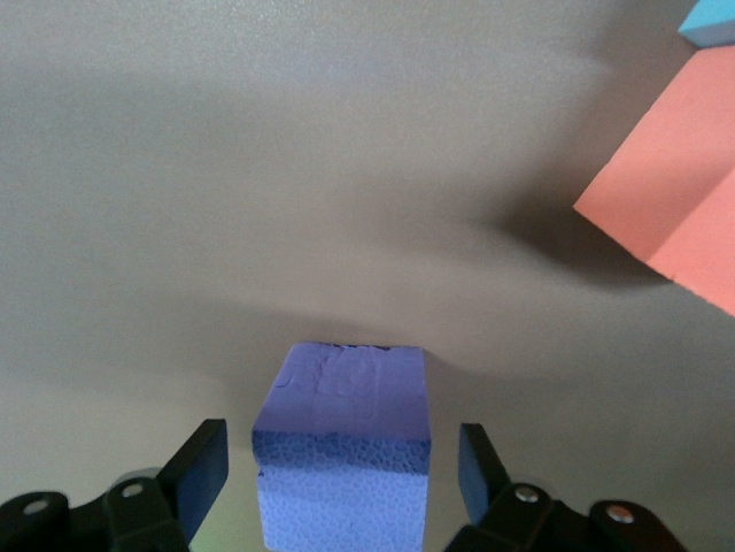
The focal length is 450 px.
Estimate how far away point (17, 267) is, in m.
0.198
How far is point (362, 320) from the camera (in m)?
0.195
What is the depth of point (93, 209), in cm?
18.4
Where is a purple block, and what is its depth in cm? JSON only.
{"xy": [342, 397], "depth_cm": 16.4}
